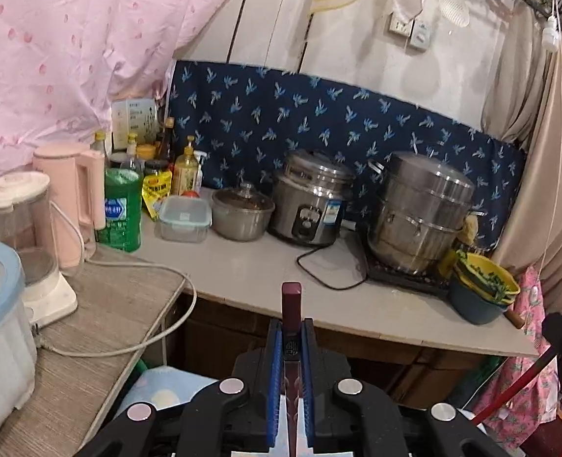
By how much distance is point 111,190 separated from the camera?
589 mm

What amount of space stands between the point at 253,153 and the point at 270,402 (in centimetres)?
111.6

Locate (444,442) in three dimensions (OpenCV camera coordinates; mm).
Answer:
(35, 46, 46)

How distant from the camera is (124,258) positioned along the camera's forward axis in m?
0.612

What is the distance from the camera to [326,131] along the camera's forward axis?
1.041 metres

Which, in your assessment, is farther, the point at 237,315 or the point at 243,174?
the point at 243,174

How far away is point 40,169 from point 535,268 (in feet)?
5.469

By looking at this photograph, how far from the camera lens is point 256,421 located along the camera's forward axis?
0.209 feet

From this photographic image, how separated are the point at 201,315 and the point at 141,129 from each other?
663 mm

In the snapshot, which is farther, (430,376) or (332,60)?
(332,60)

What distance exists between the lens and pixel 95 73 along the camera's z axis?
61.5 cm

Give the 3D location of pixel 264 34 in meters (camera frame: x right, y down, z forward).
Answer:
(-0.070, -0.766, 1.017)

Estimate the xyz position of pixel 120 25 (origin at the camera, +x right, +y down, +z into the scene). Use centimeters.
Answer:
(-45.9, -58.5, 62.8)

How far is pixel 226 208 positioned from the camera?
836 millimetres

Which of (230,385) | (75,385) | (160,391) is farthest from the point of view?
(160,391)

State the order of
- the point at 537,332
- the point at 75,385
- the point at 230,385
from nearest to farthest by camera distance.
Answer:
the point at 230,385, the point at 75,385, the point at 537,332

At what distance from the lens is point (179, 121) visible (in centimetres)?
108.8

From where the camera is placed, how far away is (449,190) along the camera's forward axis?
0.710 m

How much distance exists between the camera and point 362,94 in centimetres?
97.1

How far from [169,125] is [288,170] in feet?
1.428

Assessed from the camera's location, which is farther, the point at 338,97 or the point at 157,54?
the point at 338,97

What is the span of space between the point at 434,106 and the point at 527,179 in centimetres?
48.2

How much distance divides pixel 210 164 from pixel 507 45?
4.620ft
